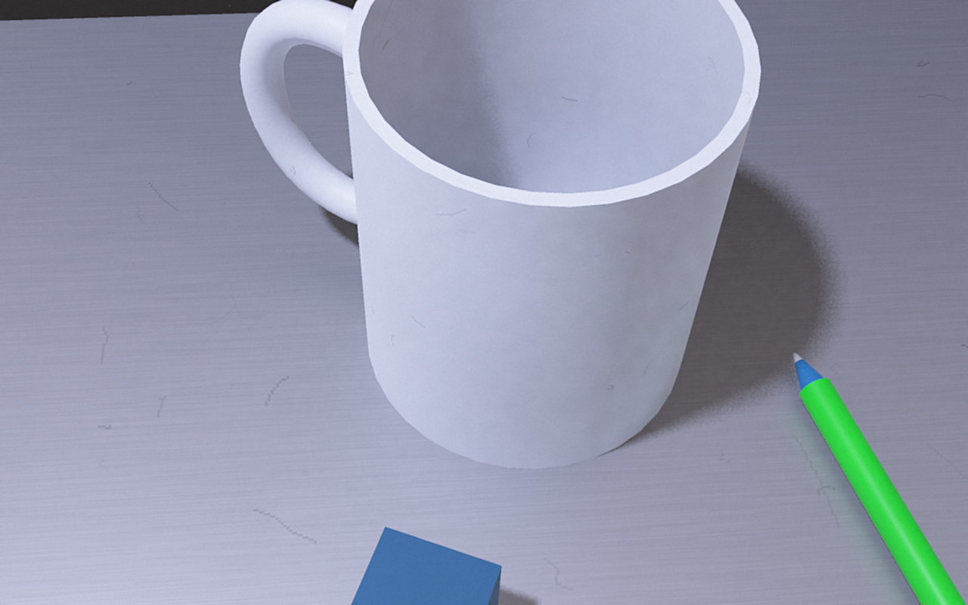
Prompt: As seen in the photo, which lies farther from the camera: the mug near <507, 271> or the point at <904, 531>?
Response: The point at <904, 531>

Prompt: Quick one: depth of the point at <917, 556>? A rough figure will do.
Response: 0.27 m

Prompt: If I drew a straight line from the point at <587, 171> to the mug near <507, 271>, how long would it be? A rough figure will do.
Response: 0.09 m

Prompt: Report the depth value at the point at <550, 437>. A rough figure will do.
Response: 0.28 m

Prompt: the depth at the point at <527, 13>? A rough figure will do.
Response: 0.28 m

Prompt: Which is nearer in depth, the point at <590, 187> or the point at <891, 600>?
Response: The point at <891, 600>

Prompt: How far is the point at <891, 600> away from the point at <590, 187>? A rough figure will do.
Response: 0.12 m

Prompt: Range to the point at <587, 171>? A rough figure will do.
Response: 0.31 m

